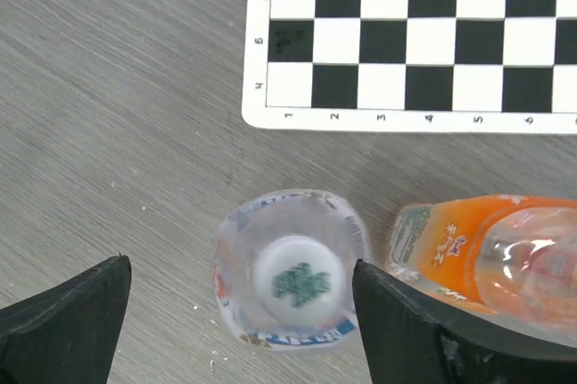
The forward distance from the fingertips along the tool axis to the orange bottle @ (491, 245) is 0.020 metres.
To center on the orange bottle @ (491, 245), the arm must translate right.
